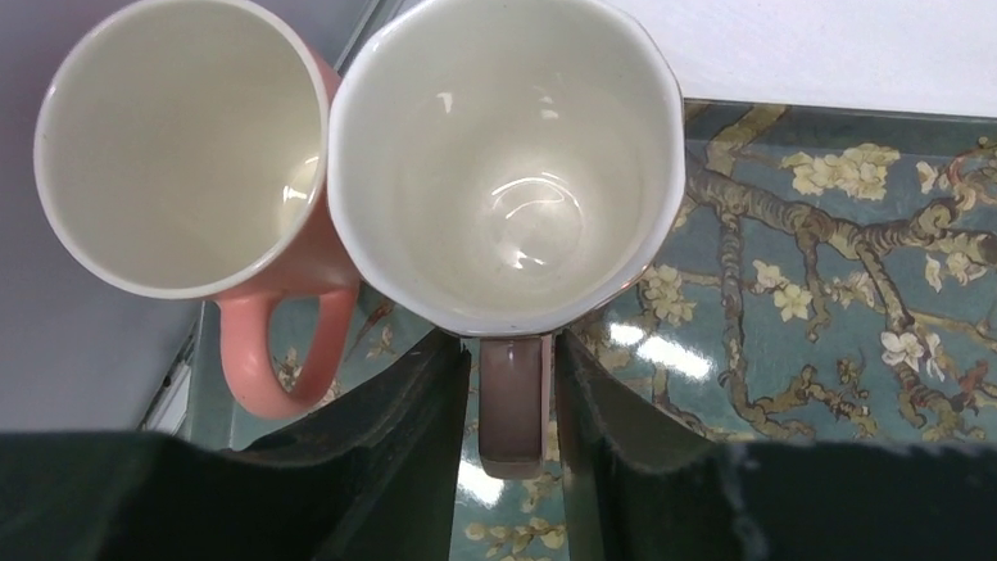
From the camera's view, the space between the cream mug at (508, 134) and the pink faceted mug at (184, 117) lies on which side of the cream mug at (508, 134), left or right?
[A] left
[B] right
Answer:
[A] left
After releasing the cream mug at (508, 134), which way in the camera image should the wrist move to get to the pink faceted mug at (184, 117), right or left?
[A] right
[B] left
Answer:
[B] left
